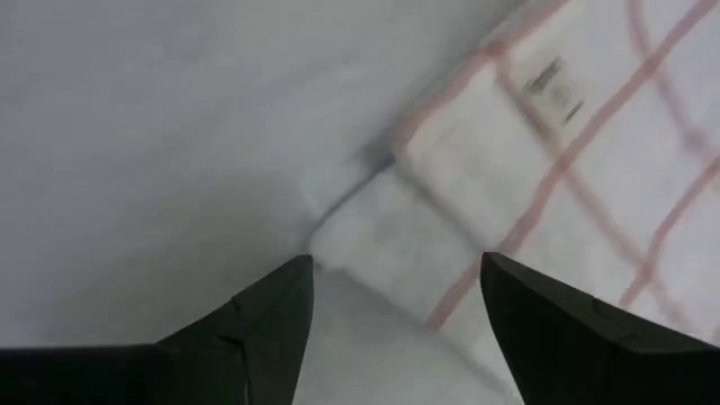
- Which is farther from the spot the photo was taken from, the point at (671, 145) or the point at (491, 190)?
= point at (671, 145)
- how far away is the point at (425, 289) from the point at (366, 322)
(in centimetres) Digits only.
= 2.4
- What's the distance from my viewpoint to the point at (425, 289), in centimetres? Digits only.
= 12.8
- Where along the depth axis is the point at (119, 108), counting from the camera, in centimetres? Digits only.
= 10.3
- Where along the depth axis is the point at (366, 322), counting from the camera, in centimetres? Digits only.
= 12.5
